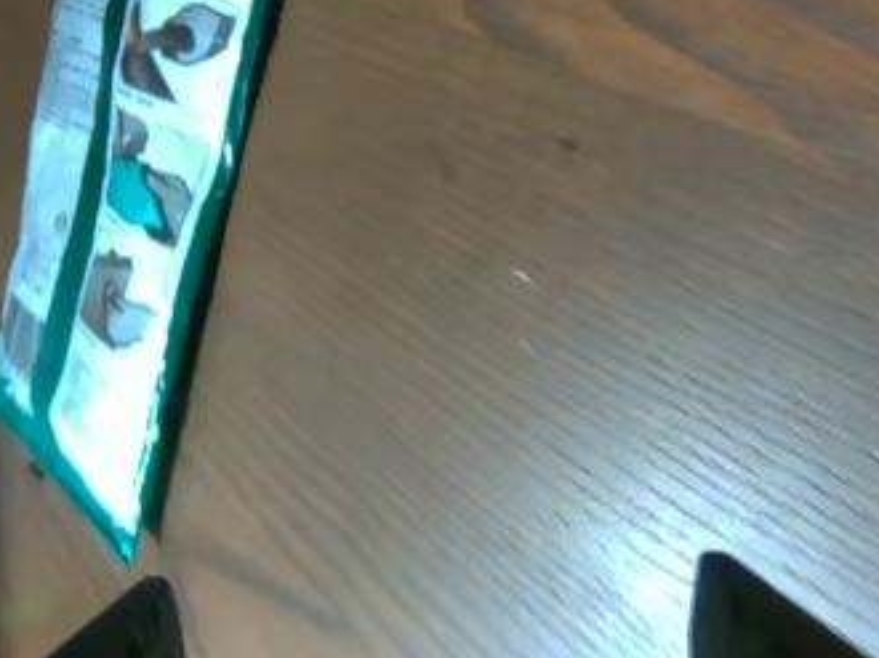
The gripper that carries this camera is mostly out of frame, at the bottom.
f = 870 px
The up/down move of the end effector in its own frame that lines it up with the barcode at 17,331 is 8.9 cm down.
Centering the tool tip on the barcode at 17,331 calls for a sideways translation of 17.7 cm left.
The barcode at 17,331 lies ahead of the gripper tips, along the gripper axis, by 27.0 cm.
